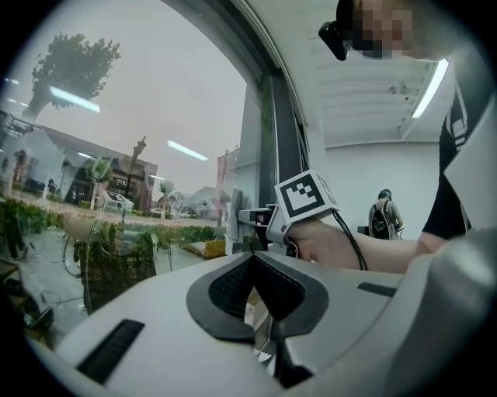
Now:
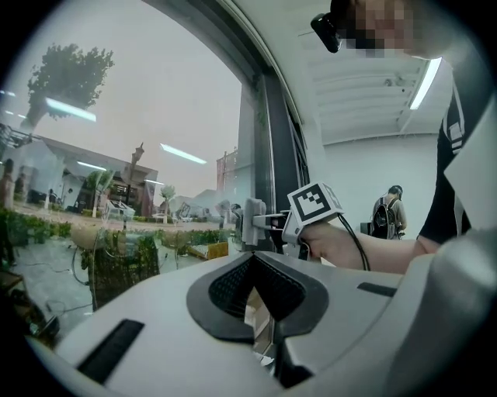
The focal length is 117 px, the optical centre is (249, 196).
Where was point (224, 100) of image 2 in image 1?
[230, 98]
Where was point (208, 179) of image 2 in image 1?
[208, 176]
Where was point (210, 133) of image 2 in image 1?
[216, 130]
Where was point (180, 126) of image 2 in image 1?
[186, 121]
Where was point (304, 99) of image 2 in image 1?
[309, 101]
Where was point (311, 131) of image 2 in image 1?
[314, 133]
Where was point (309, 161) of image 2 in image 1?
[311, 163]
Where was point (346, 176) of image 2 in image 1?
[346, 180]
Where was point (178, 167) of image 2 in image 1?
[182, 162]
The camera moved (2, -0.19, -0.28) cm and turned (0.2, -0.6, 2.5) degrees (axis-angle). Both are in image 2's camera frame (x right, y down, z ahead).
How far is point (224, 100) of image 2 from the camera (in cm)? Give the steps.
In image 1: (230, 98)
Lens distortion: too large to triangulate
Depth by eye ≈ 59.7 cm
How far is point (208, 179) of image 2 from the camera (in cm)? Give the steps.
In image 1: (208, 176)
Lens distortion: small
Without the rotation = (208, 176) rotated by (-0.2, 0.6, -2.5) degrees = (209, 178)
Disparity in x = 209 - 208 = 1 px, too small to triangulate
Depth by eye ≈ 47.4 cm
